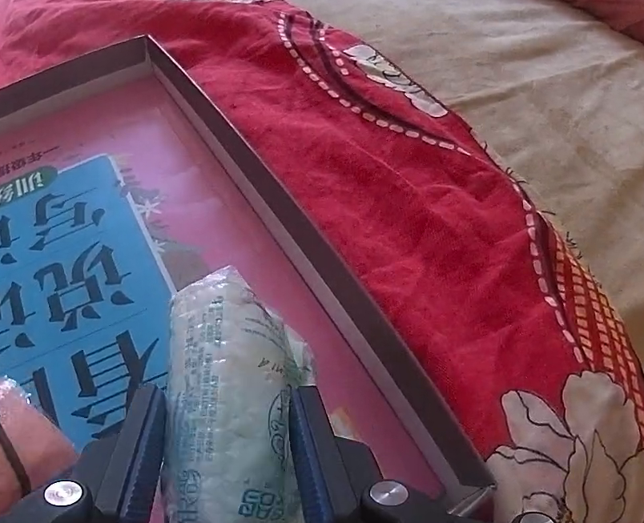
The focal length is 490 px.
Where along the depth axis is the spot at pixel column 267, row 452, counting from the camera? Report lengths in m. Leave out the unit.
0.105
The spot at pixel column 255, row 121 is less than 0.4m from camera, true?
yep
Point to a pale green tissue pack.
column 230, row 410
